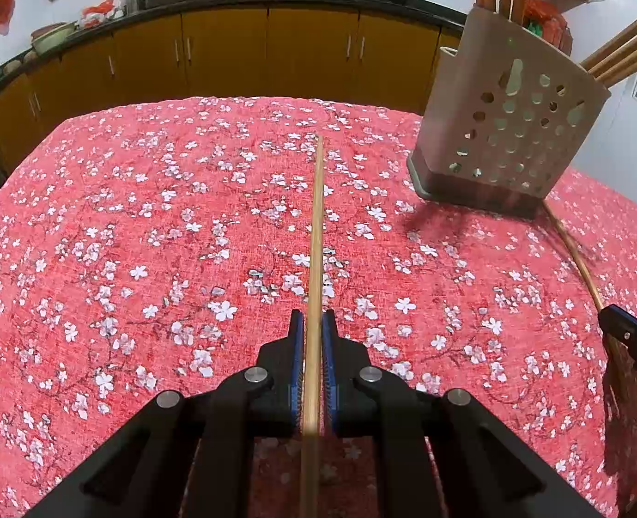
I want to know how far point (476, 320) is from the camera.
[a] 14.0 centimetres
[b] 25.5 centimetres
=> a
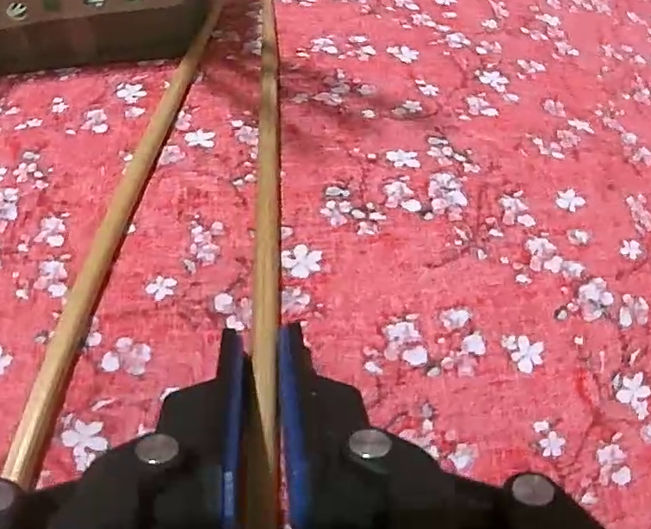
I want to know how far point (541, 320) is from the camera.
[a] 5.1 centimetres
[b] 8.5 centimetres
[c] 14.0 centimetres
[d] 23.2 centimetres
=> c
